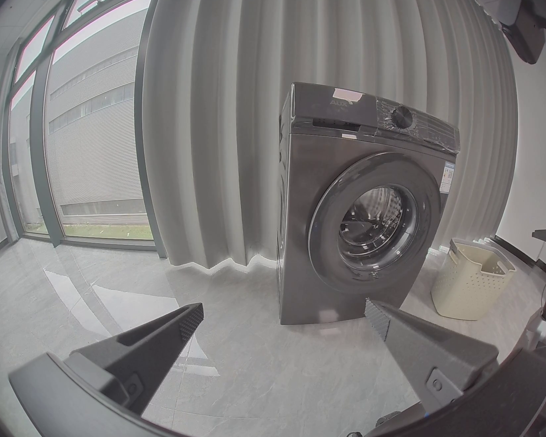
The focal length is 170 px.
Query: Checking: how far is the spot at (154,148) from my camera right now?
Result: Along the camera's viewing axis, the spot at (154,148) is 705 millimeters out.
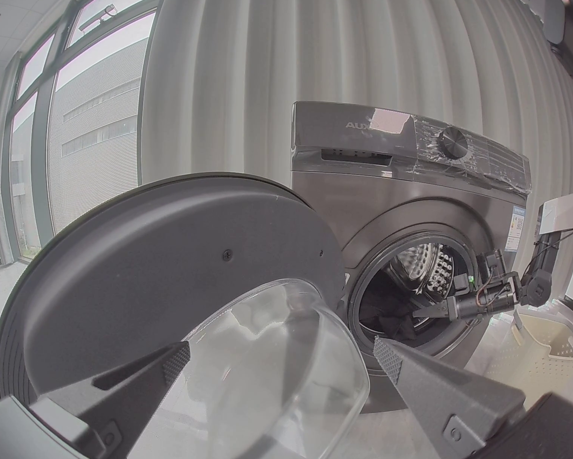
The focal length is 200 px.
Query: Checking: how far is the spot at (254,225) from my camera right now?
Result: Along the camera's viewing axis, the spot at (254,225) is 131 millimeters out.
